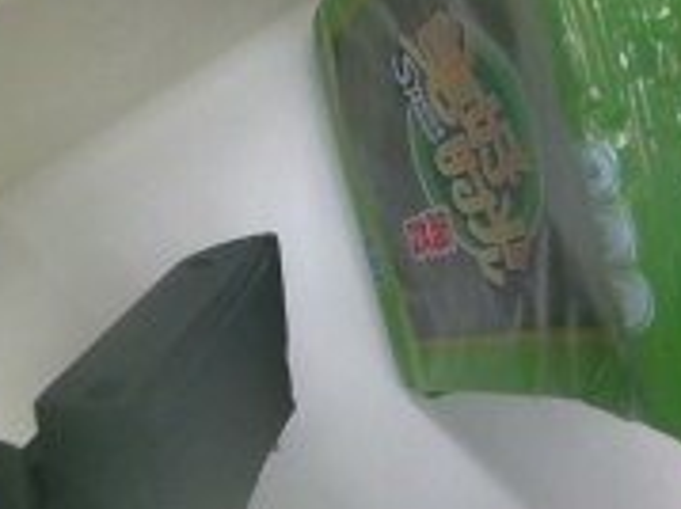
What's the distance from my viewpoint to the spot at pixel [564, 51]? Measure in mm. Approximately 112 mm
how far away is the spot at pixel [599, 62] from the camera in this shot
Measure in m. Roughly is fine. Approximately 0.11 m
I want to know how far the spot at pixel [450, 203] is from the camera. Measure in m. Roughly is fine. Approximately 0.18 m
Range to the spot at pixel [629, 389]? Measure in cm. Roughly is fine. Approximately 12 cm
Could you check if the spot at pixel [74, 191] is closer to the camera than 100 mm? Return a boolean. False
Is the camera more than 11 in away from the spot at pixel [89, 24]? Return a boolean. False
